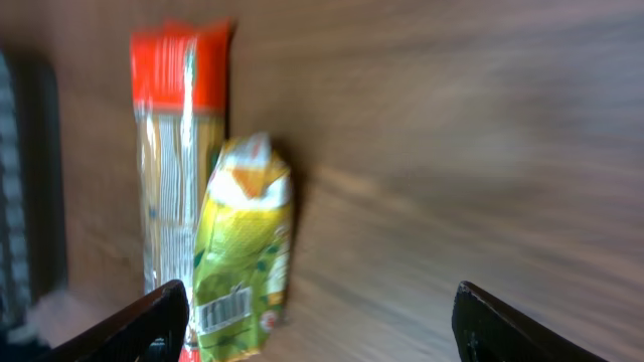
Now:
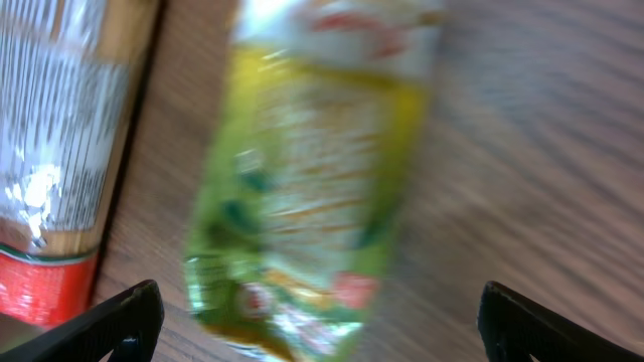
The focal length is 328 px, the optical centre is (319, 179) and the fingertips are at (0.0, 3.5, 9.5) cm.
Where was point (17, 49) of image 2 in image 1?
[167, 232]
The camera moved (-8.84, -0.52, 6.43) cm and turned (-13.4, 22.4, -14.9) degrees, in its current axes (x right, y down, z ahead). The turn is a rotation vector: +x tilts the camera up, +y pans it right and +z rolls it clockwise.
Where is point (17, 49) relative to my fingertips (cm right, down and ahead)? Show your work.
In image 1: (167, 232)
Lens distortion: small
With the camera's turn undone = (167, 232) rotated by (13.4, -22.4, 14.9) degrees = (-38, 84)
Shift in x = -38 − 17 = -55 px
Pixels from centre = -38 − 319 = -357 px
Depth = (focal length × move right − pixels from centre × move ahead) ÷ shift = (328 × (-8.84) − (-357) × 6.43) ÷ (-55) = (-2899.52 − (-2295.51)) ÷ (-55) = -604.01 ÷ (-55) = 11.0 cm
Right of the camera = (x − centre x) × depth ÷ focal length = (17 − 319) × 11.0 ÷ 328 = -10.1 cm
Down from the camera = (y − centre y) × depth ÷ focal length = (49 − 179) × 11.0 ÷ 328 = -4.4 cm
From the fingertips = (right, down, depth) − fingertips = (-10.1, -4.4, 11.0) − (0.0, 3.5, 9.5) = (-10.1, -7.9, 1.5) cm
If I closed now, would that point be between the fingertips? no
